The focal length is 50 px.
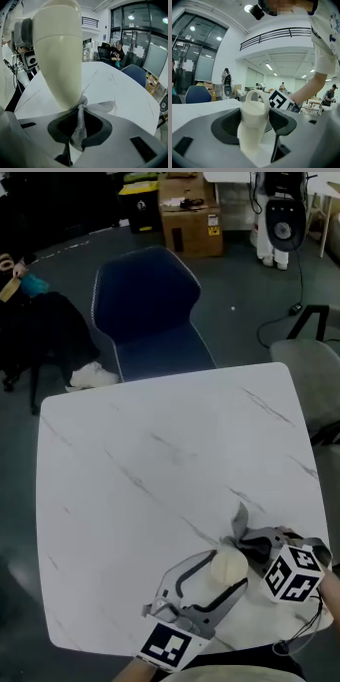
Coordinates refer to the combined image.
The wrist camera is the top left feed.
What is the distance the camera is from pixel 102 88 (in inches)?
8.18

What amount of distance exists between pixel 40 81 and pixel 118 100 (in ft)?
1.297

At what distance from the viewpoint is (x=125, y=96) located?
0.170 metres

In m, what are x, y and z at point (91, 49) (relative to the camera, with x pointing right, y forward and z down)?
(0.652, 3.747, -2.944)

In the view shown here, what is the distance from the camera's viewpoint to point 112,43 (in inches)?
91.22

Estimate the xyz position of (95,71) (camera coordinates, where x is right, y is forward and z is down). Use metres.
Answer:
(0.079, 0.336, -0.084)

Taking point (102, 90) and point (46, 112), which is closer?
point (46, 112)

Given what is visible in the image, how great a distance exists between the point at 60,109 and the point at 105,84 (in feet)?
0.703

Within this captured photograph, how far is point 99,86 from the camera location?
218mm

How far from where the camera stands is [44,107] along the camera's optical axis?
12.1cm

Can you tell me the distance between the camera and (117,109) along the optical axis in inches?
5.22

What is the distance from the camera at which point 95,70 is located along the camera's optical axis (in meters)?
0.361

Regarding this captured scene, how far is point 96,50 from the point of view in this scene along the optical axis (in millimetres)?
3633

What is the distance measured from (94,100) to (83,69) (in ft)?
0.865

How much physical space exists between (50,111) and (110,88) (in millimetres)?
241

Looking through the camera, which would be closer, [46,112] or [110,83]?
[46,112]

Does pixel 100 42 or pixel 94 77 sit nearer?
pixel 94 77
